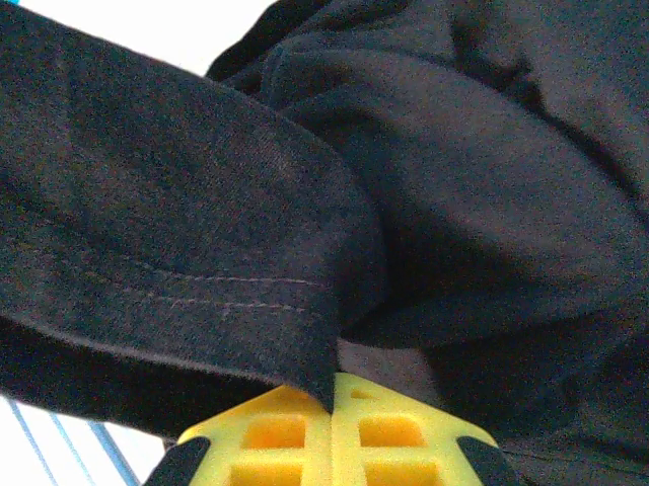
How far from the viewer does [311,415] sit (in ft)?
0.23

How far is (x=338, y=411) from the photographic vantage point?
2.79 inches

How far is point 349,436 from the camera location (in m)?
0.06

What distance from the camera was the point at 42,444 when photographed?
0.30m

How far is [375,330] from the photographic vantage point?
5.34 inches

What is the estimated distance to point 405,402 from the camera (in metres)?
0.07

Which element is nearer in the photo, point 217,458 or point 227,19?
point 217,458

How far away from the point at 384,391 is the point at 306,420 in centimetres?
1.8

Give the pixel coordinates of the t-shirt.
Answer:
(204, 273)

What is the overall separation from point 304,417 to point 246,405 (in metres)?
0.01

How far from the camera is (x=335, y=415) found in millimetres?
69

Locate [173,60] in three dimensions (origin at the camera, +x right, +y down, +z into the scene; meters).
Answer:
(-0.127, -0.156, 0.328)

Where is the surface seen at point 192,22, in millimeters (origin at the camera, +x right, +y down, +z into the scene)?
(-111, -186, 326)

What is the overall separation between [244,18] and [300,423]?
31.6 cm

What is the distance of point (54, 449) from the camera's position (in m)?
0.30

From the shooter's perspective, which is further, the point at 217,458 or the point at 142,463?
the point at 142,463

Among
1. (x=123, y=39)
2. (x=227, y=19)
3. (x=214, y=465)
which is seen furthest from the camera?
(x=123, y=39)

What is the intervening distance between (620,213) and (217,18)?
0.32 meters
